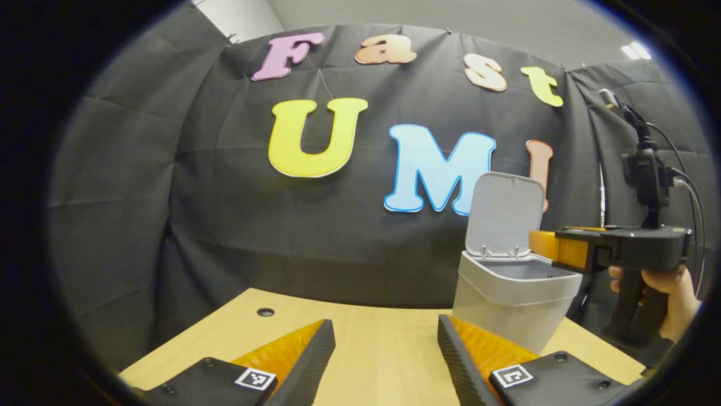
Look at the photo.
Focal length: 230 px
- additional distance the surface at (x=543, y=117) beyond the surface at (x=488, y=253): 10.0 inches
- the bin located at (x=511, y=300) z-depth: 10.1 inches
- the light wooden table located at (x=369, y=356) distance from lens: 17.0 inches
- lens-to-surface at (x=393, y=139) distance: 28.7 inches
